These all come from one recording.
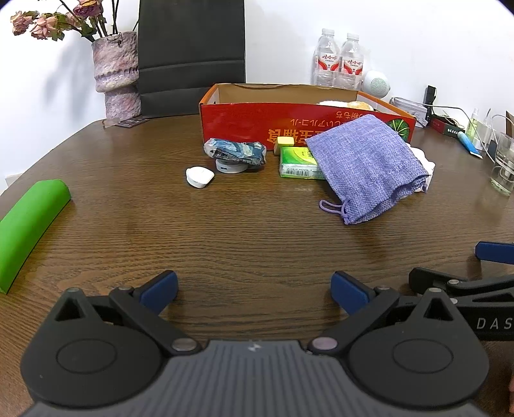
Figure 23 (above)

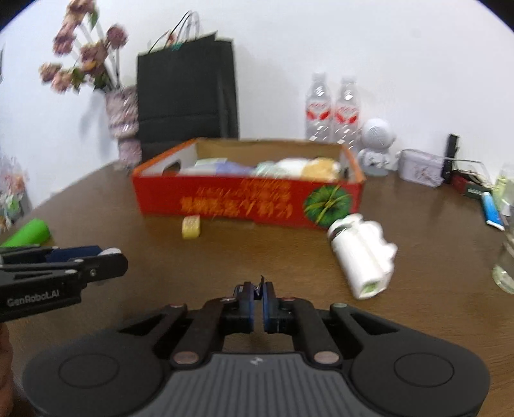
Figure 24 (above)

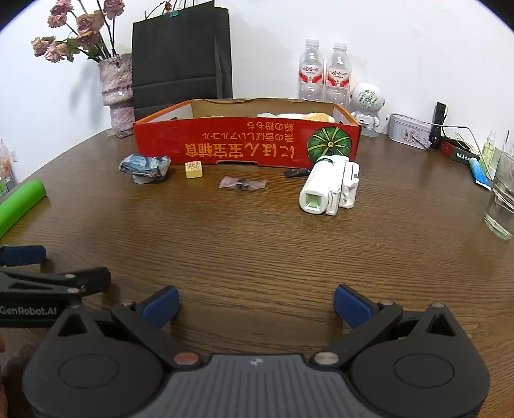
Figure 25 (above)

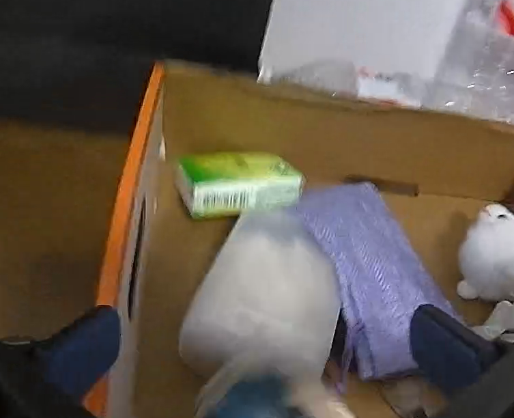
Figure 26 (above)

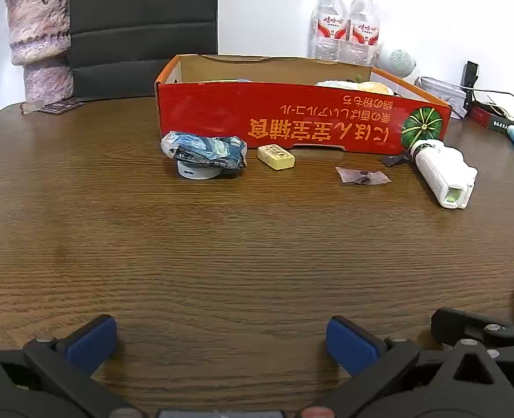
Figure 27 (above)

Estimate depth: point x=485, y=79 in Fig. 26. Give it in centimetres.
Approx. 38.1 centimetres
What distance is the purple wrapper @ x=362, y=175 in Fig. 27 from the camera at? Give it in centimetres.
Approx. 29.9 centimetres
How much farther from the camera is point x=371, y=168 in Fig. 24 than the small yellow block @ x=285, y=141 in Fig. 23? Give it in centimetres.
21.7 centimetres
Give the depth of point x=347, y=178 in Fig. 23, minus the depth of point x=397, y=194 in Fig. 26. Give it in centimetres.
-13.3 centimetres
